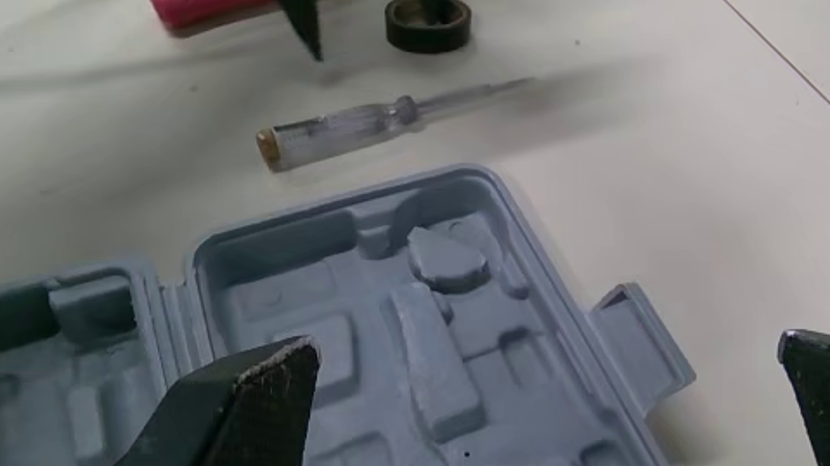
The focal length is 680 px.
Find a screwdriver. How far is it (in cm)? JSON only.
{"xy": [288, 146], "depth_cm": 27.9}
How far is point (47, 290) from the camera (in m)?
0.22
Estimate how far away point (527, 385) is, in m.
0.22
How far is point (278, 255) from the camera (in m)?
0.25
